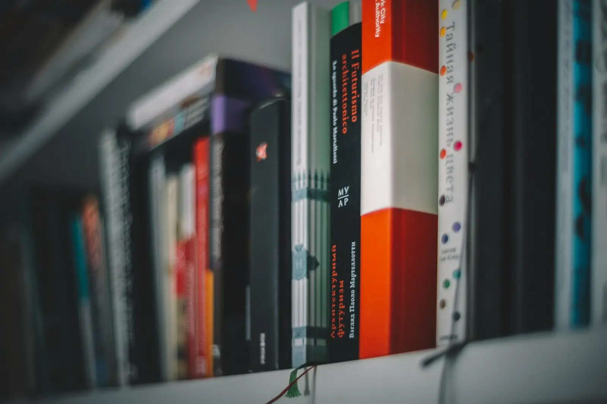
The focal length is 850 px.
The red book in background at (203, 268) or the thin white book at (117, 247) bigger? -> Larger one: the thin white book.
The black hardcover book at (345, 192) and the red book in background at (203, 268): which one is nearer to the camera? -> Going with the black hardcover book.
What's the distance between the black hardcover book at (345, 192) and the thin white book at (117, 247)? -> roughly 0.34 m
